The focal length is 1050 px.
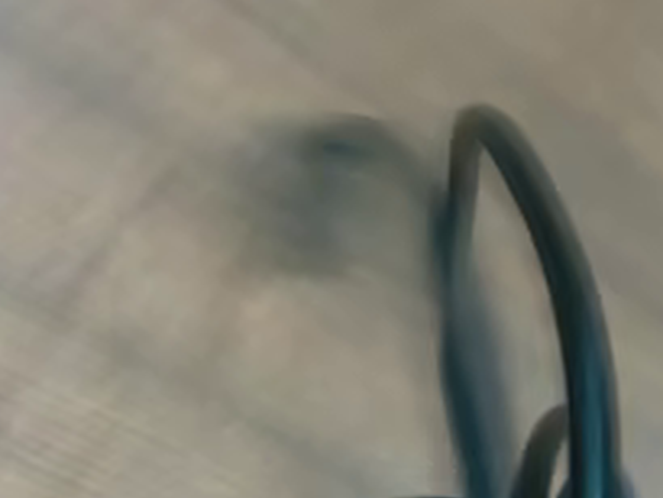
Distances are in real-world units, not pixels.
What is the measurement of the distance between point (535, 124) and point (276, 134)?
9.1 cm

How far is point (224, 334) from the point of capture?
0.281 meters

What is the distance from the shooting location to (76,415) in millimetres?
261

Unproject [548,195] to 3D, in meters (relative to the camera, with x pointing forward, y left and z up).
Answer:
(0.339, -0.071, 0.018)

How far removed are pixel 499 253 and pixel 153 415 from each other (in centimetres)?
11.8

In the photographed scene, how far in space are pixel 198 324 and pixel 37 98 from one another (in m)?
0.066

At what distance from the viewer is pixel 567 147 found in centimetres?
34.7

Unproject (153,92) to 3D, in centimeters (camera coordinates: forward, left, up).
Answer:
(28.5, 4.3, 3.9)

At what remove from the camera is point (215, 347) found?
279mm

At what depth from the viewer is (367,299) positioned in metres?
0.302

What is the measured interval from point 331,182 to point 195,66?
0.047 metres

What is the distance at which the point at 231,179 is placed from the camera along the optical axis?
0.290 meters

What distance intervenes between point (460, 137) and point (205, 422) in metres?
0.119

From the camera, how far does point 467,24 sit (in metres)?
0.336

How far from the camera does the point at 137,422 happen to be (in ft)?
0.876

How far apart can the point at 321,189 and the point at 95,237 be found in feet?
0.208

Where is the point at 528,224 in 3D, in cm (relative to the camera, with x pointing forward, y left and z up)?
(33.4, -6.3, 0.8)

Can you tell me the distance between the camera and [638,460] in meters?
0.337
